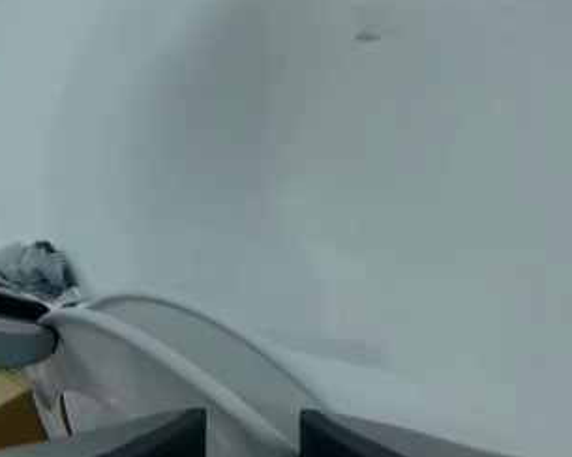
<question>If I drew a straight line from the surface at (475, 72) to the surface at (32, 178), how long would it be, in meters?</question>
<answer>My estimate is 0.921 m.</answer>
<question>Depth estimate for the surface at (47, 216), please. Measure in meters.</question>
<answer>Its depth is about 0.581 m.</answer>
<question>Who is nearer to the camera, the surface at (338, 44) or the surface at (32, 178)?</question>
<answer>The surface at (338, 44) is closest.</answer>
